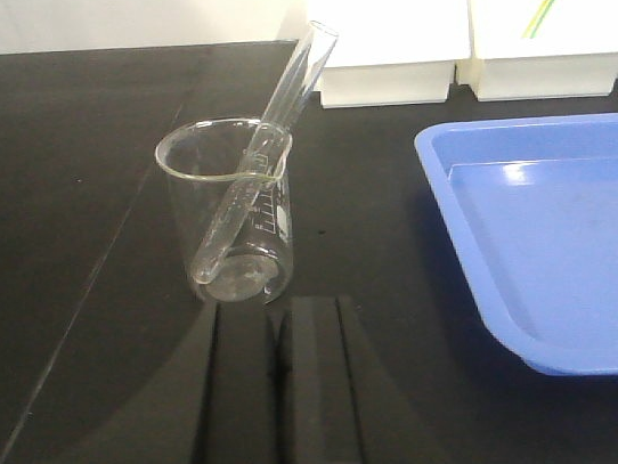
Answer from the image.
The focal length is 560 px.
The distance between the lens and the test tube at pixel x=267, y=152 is 31 cm.
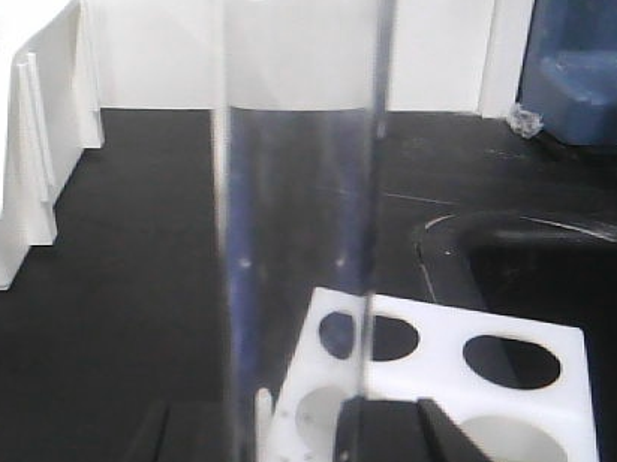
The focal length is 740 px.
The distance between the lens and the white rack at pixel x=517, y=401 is 17 cm.
